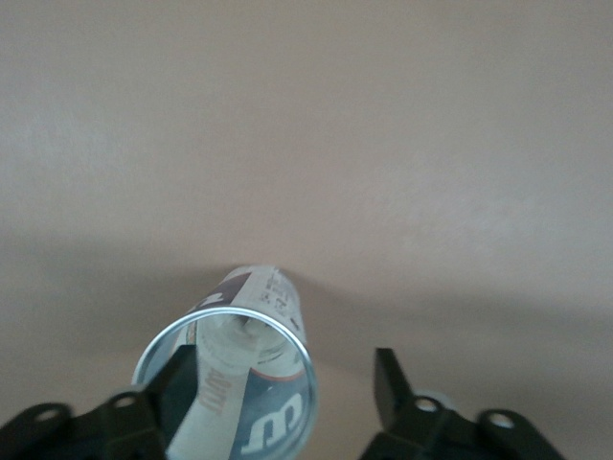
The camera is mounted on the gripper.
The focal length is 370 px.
Does the hand's line of travel pass the can at a distance of 30 millimeters or less?
[A] Yes
[B] No
-> B
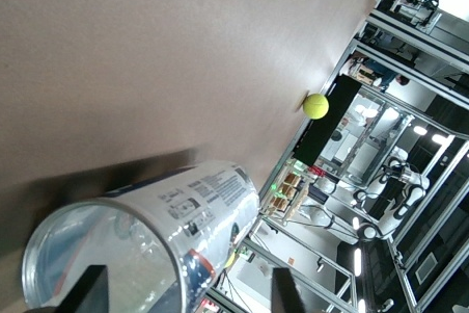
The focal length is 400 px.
Does the hand's line of travel pass the can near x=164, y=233 at a distance of 50 millimeters or less?
[A] Yes
[B] No
-> A
